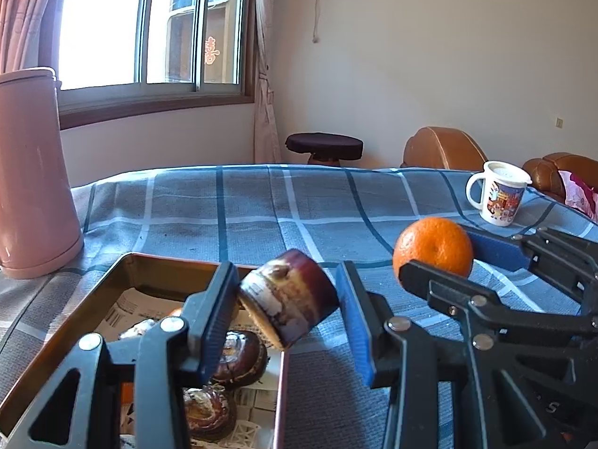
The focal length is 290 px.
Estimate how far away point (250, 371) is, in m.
0.152
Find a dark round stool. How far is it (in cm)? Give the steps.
Location: (326, 149)
Edge pixels: (286, 145), (362, 152)
Apparent span = √((362 - 286)² + (152 - 145)²) = 76 px
Actual span ≈ 57.4 cm
Distance = focal length × actual span / apparent span = 290 × 57.4 / 76 = 219.0 cm
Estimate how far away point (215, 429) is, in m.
0.116
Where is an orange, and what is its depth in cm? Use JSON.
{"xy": [439, 242], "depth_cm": 13.5}
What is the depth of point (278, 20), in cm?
234.8
